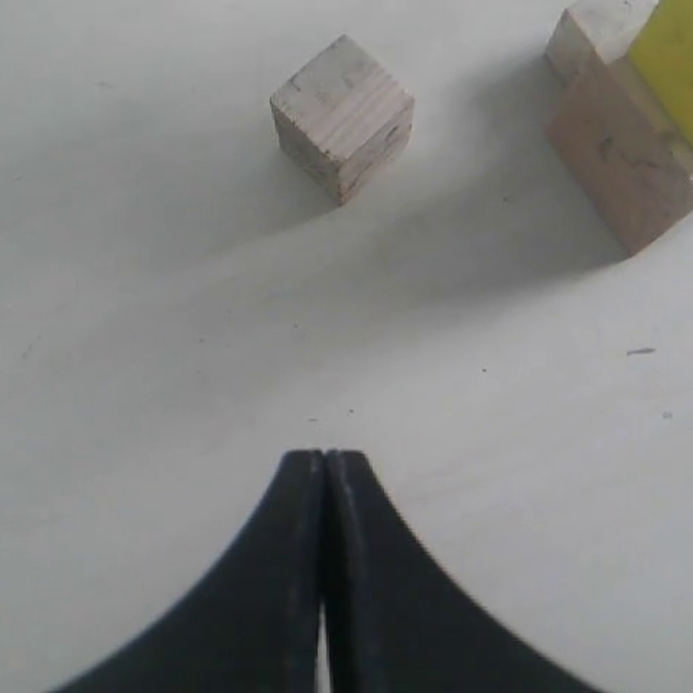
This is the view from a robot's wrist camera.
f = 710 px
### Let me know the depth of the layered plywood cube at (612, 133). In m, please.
Roughly 0.322m from the viewpoint.

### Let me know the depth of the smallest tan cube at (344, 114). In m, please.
Roughly 0.334m from the viewpoint.

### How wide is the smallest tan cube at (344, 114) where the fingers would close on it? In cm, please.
Close to 6.3cm.

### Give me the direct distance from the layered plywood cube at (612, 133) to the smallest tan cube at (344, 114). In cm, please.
My estimate is 12.1cm.

